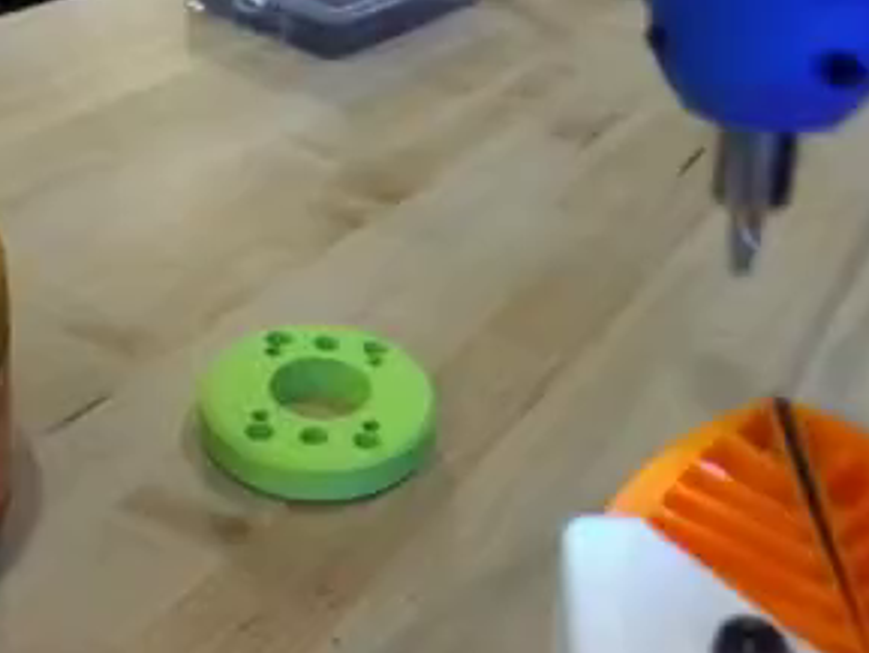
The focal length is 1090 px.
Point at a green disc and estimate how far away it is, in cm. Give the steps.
Location: (317, 395)
Edges: (196, 413), (434, 413)
Span in pixels = 434 − 196 = 238 px
Physical span ≈ 8.6 cm
Depth = focal length × physical span ÷ span in pixels = 1090 × 8.6 ÷ 238 = 39.4 cm
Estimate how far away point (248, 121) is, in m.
0.624
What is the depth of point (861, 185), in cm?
68.4
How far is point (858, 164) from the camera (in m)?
0.714
